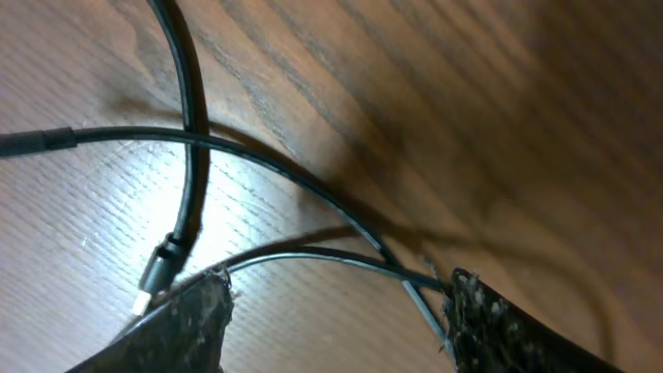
What's the camera's distance to the point at 50,205? A rough figure will do.

134mm

What is the distance between the camera and the point at 76,98? A rough figure will do.

121mm

Estimate the distance between the camera and the point at 636,194. A rough figure will do.

120mm

What's the spatial distance between the point at 76,98 and the point at 661,187? A rough figure will do.

213mm

What's the depth of the point at 301,166 in this frame? A rough figure will do.

123mm

Give me the depth of the point at 430,101. A rough figure will do.

115mm

Say how far the point at 50,205 is from the point at 543,267. A rough figure will do.

197mm

